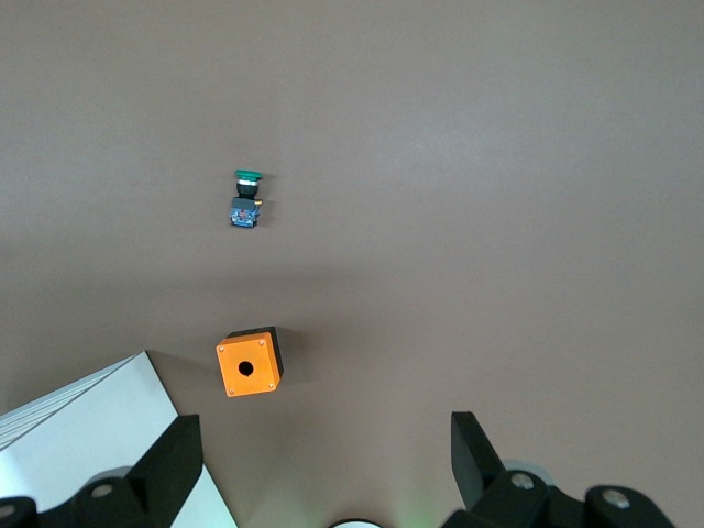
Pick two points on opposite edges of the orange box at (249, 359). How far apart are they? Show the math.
Real size ≈ 8.9 cm
Endpoints: (244, 331), (256, 393)
Size in the image = sqrt((256 - 244)^2 + (393 - 331)^2) = 63 px
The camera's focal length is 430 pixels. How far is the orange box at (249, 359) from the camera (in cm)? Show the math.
Depth = focal length * real size / size in the image = 430 * 8.9 / 63 = 60.7 cm
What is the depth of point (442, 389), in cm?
65.8
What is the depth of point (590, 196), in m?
0.602
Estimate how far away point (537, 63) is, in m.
0.576
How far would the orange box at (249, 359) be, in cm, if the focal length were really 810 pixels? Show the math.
Depth = focal length * real size / size in the image = 810 * 8.9 / 63 = 114.4 cm
